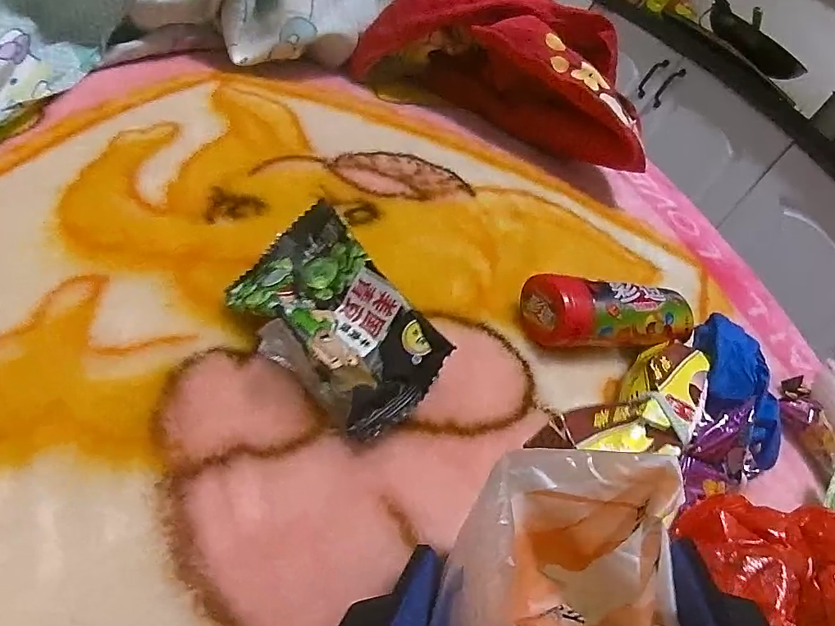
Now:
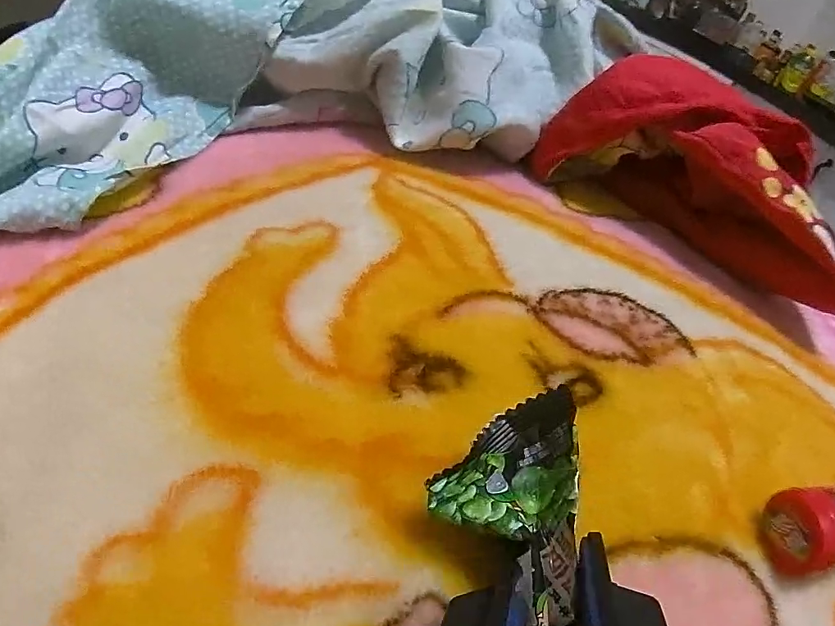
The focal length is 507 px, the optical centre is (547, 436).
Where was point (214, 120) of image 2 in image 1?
[87, 58]
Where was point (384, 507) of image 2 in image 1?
[191, 286]
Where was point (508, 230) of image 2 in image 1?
[319, 115]
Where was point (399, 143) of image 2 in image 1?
[237, 60]
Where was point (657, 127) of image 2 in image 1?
[460, 25]
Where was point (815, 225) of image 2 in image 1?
[602, 93]
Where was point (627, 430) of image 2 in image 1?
[395, 240]
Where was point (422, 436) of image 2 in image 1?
[226, 245]
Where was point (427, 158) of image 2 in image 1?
[260, 70]
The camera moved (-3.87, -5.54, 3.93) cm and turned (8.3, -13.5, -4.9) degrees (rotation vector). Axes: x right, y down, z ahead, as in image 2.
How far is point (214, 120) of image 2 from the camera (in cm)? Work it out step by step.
Match in image 1: (87, 58)
Lens distortion: too large to triangulate
Depth ≈ 19.6 cm
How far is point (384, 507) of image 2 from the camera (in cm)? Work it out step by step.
Match in image 1: (191, 286)
Lens distortion: too large to triangulate
Depth ≈ 12.6 cm
